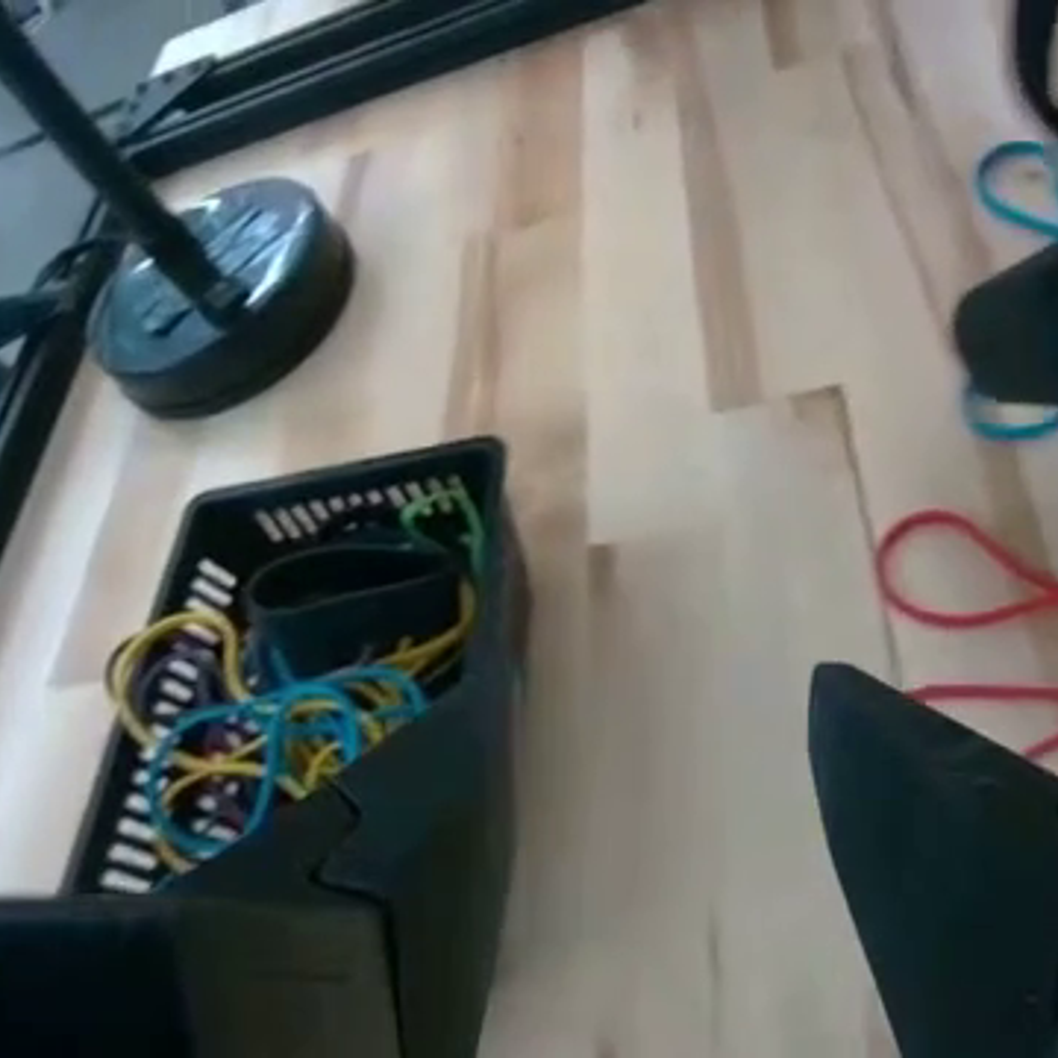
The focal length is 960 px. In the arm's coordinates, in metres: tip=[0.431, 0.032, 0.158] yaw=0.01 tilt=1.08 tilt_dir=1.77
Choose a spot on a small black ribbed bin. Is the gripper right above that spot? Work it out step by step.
Small black ribbed bin: pixel (295, 692)
Where the gripper would land: (840, 1012)
Gap right in the picture: about -0.121 m
Gap up in the picture: about 0.073 m
Picture right, in the arm's axes = (cos(yaw), sin(yaw)) = (cos(0.01), sin(0.01)) = (1.000, 0.010)
Picture up, in the arm's axes = (-sin(yaw), cos(yaw)) = (-0.010, 1.000)
Move = gap right * picture right + gap up * picture up = -0.121 * (1.000, 0.010) + 0.073 * (-0.010, 1.000) = (-0.122, 0.072) m
Target = tip + move = (0.431, 0.032) + (-0.122, 0.072) = (0.309, 0.104) m
Length of the move = sqrt((-0.122)^2 + 0.072^2) = 0.142 m
Lined up (within 0.02 m)? 0.142 >= 0.02, so no
